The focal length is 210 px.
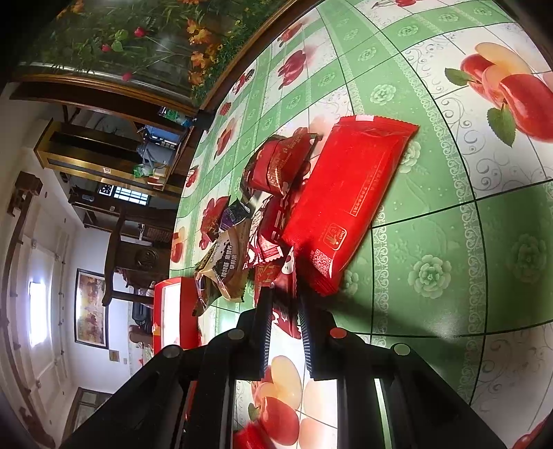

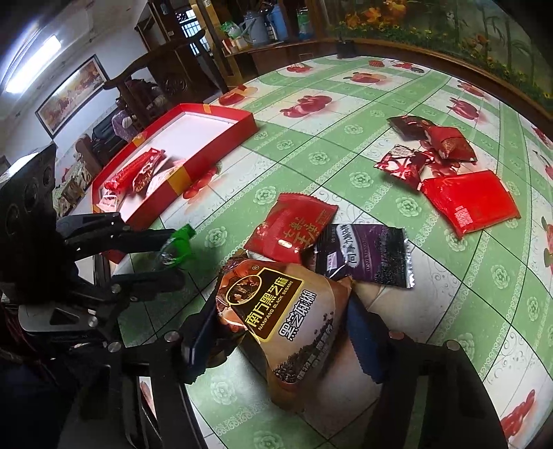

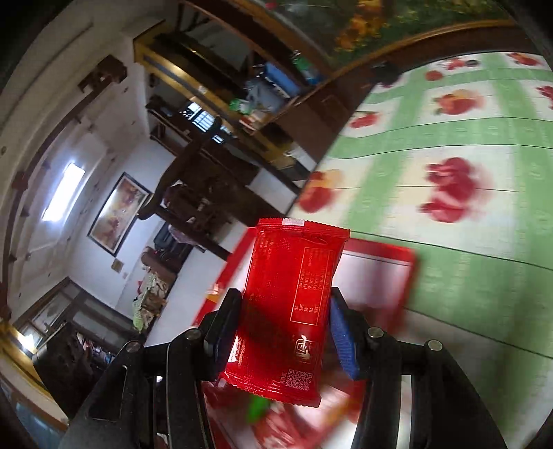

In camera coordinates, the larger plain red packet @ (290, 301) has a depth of 11.4 cm.
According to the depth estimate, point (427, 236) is 15.4 cm from the camera.
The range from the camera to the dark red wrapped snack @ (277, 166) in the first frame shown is 15.4 cm.
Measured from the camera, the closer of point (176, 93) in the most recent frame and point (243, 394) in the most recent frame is point (243, 394) in the most recent frame.
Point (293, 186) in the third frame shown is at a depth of 81.4 cm.
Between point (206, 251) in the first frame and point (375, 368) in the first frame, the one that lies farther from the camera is point (206, 251) in the first frame.
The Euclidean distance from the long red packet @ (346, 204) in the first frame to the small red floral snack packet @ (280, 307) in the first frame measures 7.0 cm.
